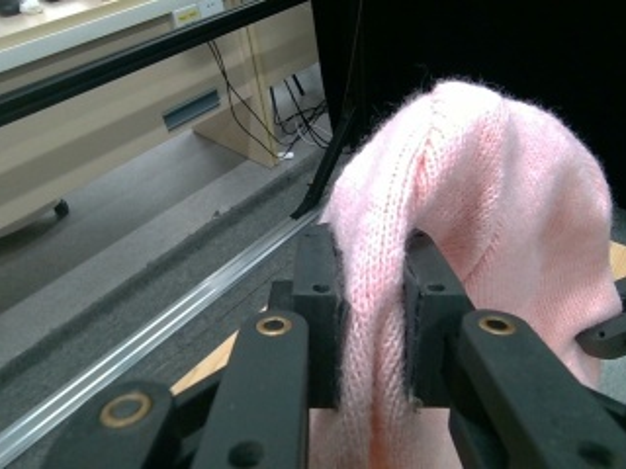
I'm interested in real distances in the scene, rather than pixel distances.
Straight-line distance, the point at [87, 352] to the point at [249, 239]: 58 cm.
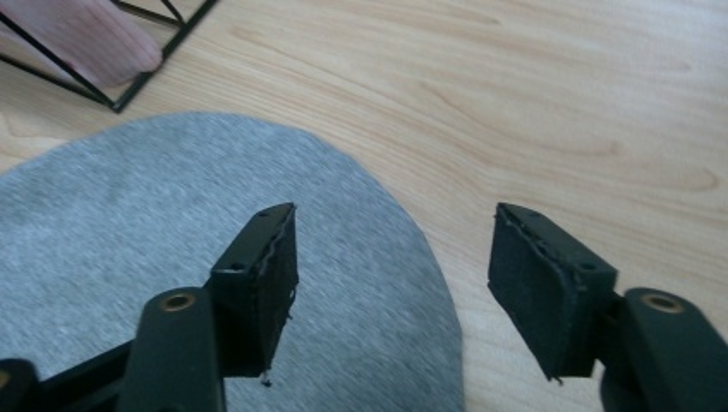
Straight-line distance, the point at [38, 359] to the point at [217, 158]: 11 cm.
